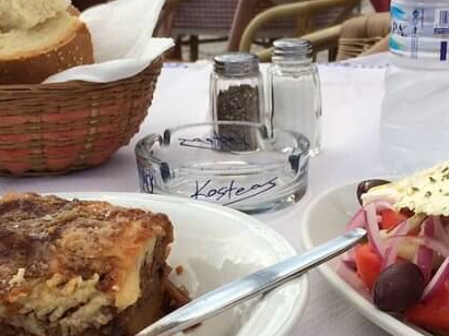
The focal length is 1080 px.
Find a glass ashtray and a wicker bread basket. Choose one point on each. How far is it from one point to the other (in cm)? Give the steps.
Glass ashtray: pixel (225, 165), depth ~ 61.6 cm
Wicker bread basket: pixel (21, 119), depth ~ 59.5 cm
Difference in the image plane ~ 11.3 cm
Depth difference = 61.6 - 59.5 = 2.1 cm
Total distance = sqrt(difference in the image plane**2 + depth difference**2) = sqrt(11.3**2 + 2.1**2) = 11.5 cm
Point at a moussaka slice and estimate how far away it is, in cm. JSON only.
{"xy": [12, 295], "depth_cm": 40.9}
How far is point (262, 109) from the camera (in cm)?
68.7
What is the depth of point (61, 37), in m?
0.633
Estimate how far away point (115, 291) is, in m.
0.423
